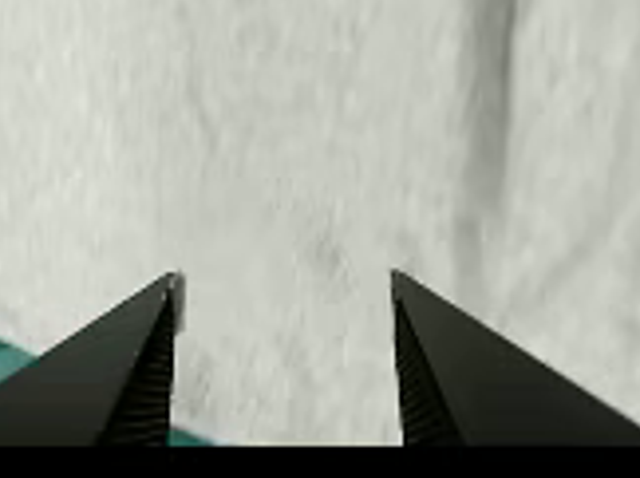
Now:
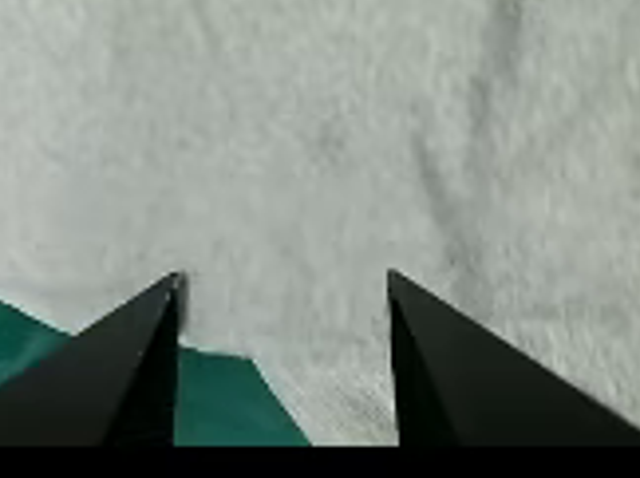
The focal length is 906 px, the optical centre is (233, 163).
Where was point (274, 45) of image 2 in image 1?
[267, 147]
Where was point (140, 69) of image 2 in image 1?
[142, 154]
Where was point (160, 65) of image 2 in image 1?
[160, 152]
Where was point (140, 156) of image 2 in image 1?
[148, 237]
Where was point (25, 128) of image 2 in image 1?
[42, 196]
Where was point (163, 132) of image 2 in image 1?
[168, 218]
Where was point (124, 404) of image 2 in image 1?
on the gripper
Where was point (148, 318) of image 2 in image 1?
on the gripper
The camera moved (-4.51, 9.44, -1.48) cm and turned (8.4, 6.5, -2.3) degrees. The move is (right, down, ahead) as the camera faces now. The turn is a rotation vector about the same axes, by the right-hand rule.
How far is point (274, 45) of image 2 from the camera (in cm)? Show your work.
In image 1: (267, 147)
Lens distortion: small
Corrected for the turn = (267, 147) rotated by (-8.4, -6.5, 2.3) degrees = (162, 280)
Shift in y = 280 - 45 = 235 px
Pixels from centre = 280 - 163 = 117 px
Depth = (focal length * move down - pixels from centre * move ahead) / shift = (906 * 9.44 - 117 * (-1.48)) / 235 = (8552.64 - (-173.16)) / 235 = 8725.8 / 235 = 37.1 cm
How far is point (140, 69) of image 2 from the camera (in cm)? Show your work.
In image 1: (142, 154)
Lens distortion: small
Corrected for the turn = (142, 154) rotated by (-8.4, -6.5, 2.3) degrees = (33, 283)
Shift in y = 283 - 69 = 214 px
Pixels from centre = 283 - 163 = 120 px
Depth = (focal length * move down - pixels from centre * move ahead) / shift = (906 * 9.44 - 120 * (-1.48)) / 214 = (8552.64 - (-177.6)) / 214 = 8730.24 / 214 = 40.8 cm
